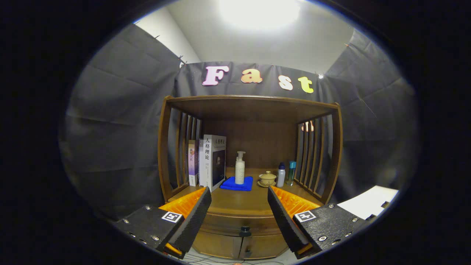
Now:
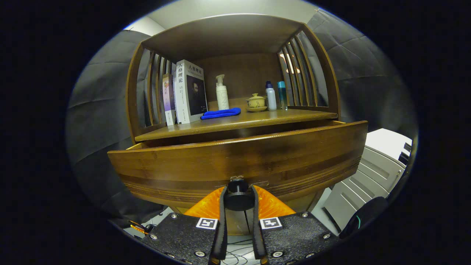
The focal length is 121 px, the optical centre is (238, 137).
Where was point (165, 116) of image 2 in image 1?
[188, 178]
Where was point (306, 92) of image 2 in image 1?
[312, 175]
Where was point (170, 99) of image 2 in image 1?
[195, 165]
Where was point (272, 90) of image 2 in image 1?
[283, 172]
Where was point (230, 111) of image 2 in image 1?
[244, 187]
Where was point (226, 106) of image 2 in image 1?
[242, 180]
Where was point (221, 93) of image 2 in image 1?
[240, 168]
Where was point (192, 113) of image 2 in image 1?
[213, 184]
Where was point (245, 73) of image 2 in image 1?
[264, 144]
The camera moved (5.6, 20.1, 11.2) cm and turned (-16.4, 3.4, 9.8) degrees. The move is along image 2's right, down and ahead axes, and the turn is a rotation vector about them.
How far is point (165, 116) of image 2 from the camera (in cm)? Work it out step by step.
Match in image 1: (188, 178)
Lens distortion: too large to triangulate
Depth by eye ≈ 39.6 cm
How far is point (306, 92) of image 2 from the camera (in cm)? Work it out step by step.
Match in image 1: (312, 175)
Lens distortion: too large to triangulate
Depth by eye ≈ 35.0 cm
